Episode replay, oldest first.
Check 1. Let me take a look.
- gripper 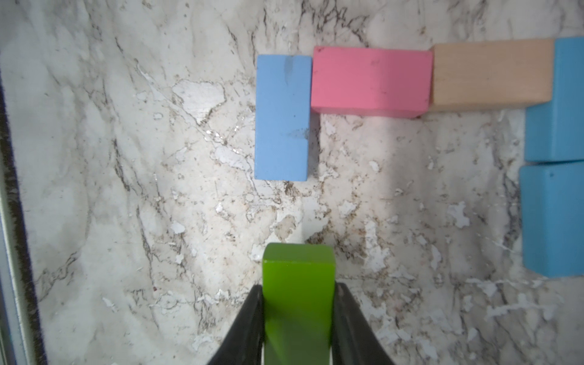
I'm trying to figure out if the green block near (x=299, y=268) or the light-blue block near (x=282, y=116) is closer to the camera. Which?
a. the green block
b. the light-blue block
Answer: a. the green block
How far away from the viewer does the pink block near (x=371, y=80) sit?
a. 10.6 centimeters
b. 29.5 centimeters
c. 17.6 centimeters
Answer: a. 10.6 centimeters
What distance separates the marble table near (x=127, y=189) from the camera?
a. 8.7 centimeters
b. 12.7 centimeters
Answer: b. 12.7 centimeters
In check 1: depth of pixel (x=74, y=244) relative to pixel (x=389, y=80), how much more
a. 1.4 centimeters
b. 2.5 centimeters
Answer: b. 2.5 centimeters
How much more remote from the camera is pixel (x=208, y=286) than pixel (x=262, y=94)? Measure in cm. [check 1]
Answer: 2.3 centimeters
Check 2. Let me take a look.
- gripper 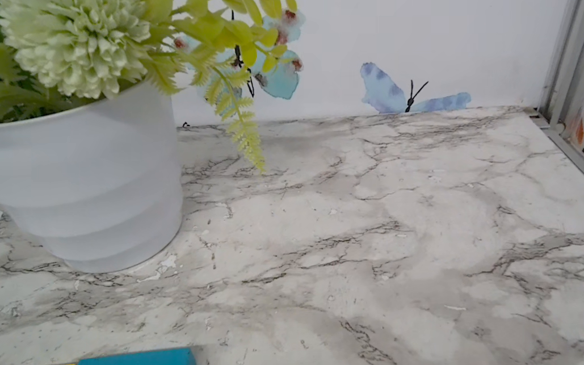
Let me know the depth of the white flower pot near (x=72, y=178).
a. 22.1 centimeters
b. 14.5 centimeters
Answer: a. 22.1 centimeters
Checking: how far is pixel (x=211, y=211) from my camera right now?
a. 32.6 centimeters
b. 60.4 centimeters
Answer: a. 32.6 centimeters
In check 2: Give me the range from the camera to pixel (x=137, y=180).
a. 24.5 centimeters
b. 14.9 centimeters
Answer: a. 24.5 centimeters
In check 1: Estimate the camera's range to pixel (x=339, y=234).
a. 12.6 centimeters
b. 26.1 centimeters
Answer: a. 12.6 centimeters
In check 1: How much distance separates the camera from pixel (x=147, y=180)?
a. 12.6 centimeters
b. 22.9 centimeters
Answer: a. 12.6 centimeters
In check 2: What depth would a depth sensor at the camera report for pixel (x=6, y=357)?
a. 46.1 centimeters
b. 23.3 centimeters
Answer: b. 23.3 centimeters
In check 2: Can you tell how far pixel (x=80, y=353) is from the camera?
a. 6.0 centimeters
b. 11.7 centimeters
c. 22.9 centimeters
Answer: c. 22.9 centimeters
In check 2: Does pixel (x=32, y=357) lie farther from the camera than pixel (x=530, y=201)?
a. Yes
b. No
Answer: b. No
